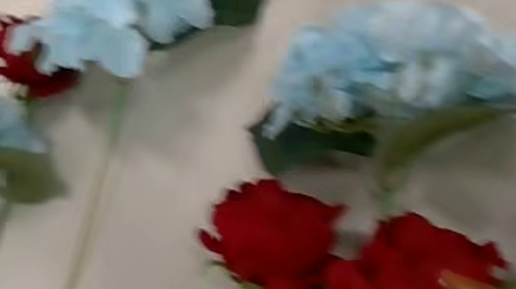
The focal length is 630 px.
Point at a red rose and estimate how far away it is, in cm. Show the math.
Location: (286, 245)
Edge pixels: (253, 282), (288, 191)
Apparent size = √((288 - 253)² + (282 - 191)²) = 97 px
True size ≈ 5.6 cm
Distance from the camera = focal length · true size / apparent size = 630 · 5.6 / 97 = 36.4 cm
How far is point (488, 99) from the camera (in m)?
0.345
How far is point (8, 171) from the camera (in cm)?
58.7
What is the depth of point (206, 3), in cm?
48.9
